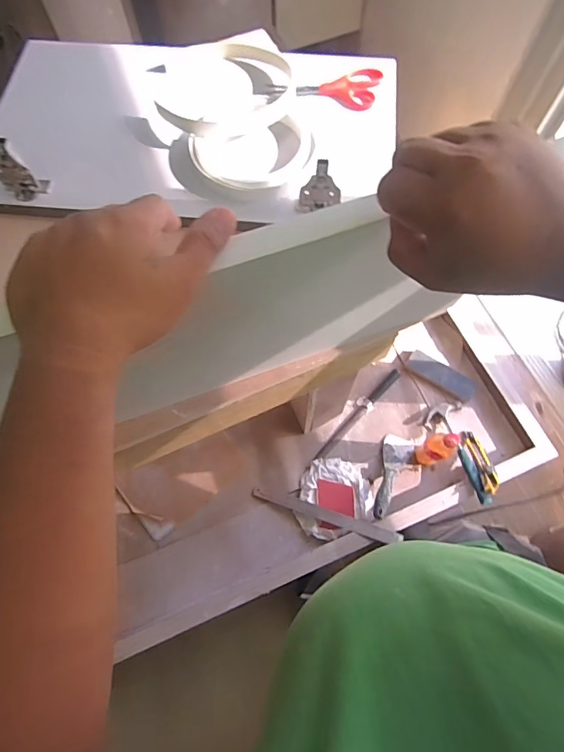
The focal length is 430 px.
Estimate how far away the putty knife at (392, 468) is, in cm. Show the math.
Edges: (392, 435), (381, 520)
Physical span parallel to the image plane ≈ 19.7 cm
Apparent span = sqrt((392 - 381)^2 + (520 - 435)^2) = 86 px
Depth = focal length * physical span / apparent span = 430 * 19.7 / 86 = 98.5 cm
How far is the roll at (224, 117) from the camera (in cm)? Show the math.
Edges: (158, 112), (290, 67)
Physical span parallel to the image plane ≈ 21.3 cm
Apparent span = sqrt((290 - 158)^2 + (112 - 67)^2) = 139 px
Depth = focal length * physical span / apparent span = 430 * 21.3 / 139 = 65.9 cm
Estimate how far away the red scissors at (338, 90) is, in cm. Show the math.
Edges: (263, 95), (383, 75)
Physical span parallel to the image plane ≈ 18.5 cm
Apparent span = sqrt((383 - 263)^2 + (95 - 75)^2) = 122 px
Depth = focal length * physical span / apparent span = 430 * 18.5 / 122 = 65.2 cm
